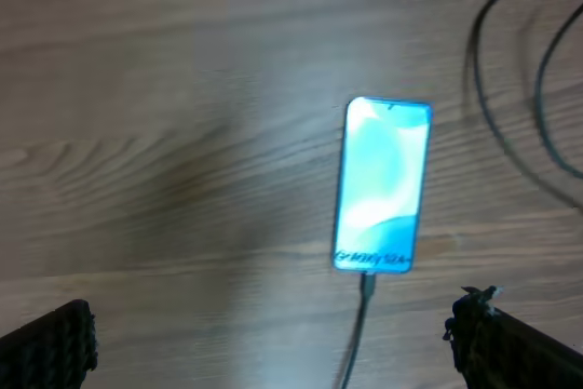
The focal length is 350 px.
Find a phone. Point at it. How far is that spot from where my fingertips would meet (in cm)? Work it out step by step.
Where the fingertips would meet: at (259, 319), depth ≈ 9.5 cm
Phone: at (388, 123), depth ≈ 31.4 cm
Forward = object depth - fingertip depth = 31.4 - 9.5 = 21.9 cm
Right of the fingertips ≈ 11.3 cm
Down from the fingertips ≈ -9.8 cm
Total distance = √(forward² + right² + down²) = √(21.9² + 11.3² + (-9.8)²) = 26.5 cm
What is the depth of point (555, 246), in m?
0.341
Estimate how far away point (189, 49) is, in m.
0.311
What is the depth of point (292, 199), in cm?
32.9
